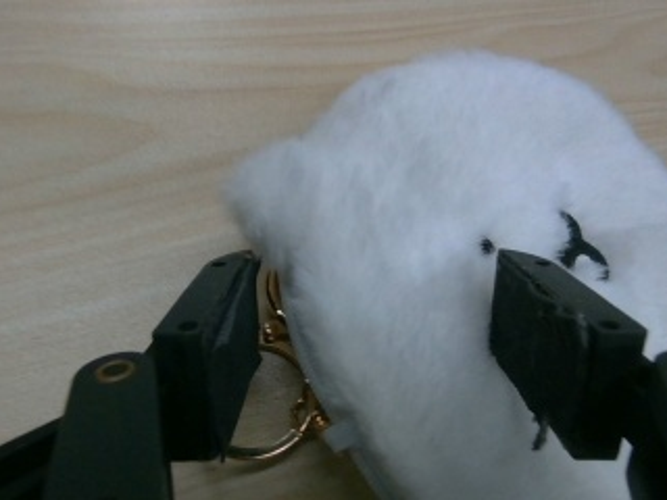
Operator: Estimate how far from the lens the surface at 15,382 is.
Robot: About 10.6 centimeters
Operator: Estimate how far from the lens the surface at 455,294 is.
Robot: About 9.8 centimeters
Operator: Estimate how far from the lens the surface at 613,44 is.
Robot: About 17.8 centimeters
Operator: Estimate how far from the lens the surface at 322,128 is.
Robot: About 13.0 centimeters
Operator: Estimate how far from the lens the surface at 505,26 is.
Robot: About 17.2 centimeters
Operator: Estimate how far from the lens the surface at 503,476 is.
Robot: About 8.7 centimeters
